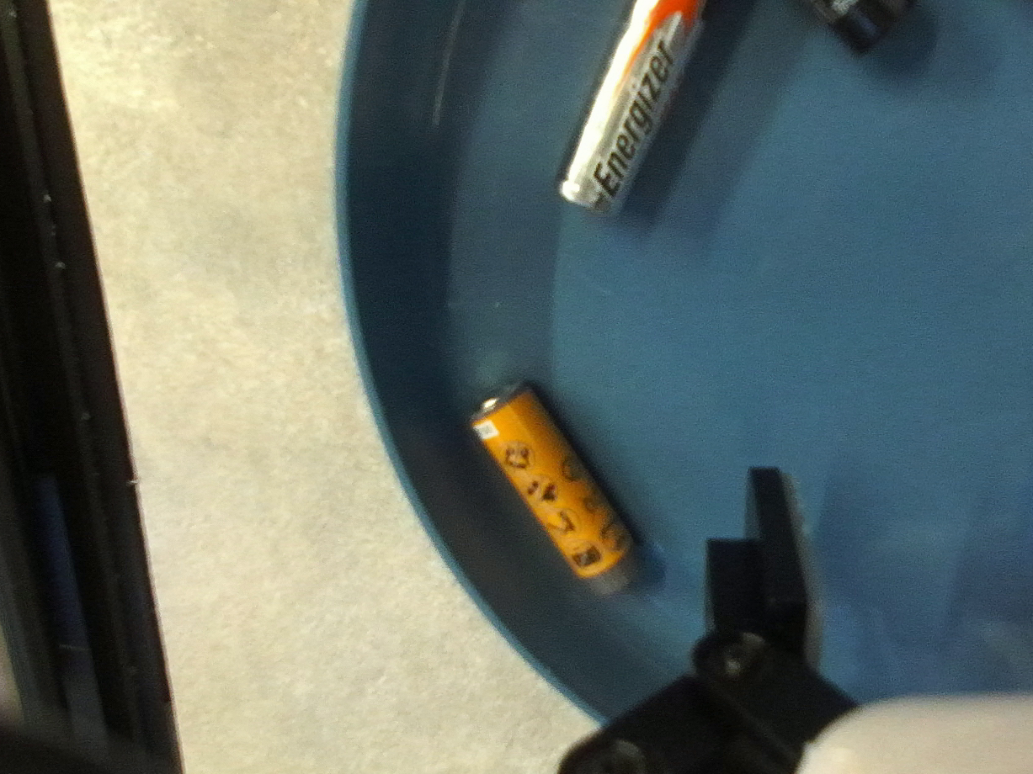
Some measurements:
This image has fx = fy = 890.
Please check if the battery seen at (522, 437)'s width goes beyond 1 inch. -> no
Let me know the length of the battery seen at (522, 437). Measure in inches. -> 1.9 inches
